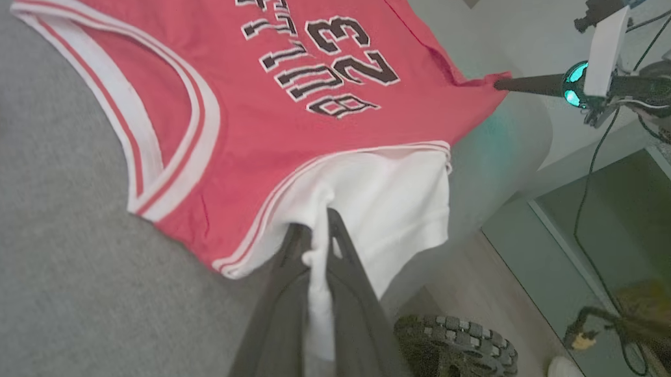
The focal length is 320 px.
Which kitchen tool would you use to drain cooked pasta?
A colander

If you measured from the camera, would the tyre at [458, 346] or the spot at [2, 189] be closer?
The spot at [2, 189].

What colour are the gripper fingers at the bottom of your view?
The gripper fingers are dark grey.

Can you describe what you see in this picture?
A red Bulls jersey with the number 23 and white trim is spread on a grey surface, with your gripper at its white lining, another robot arm holding its far edge, and a knobbly black tyre below.

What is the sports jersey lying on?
A grey surface

How far is the spot at [317, 63] away from the tyre at [458, 346]?
45.0 cm.

How far away from the viewer does the spot at [319, 116] sit?
25.0 cm.

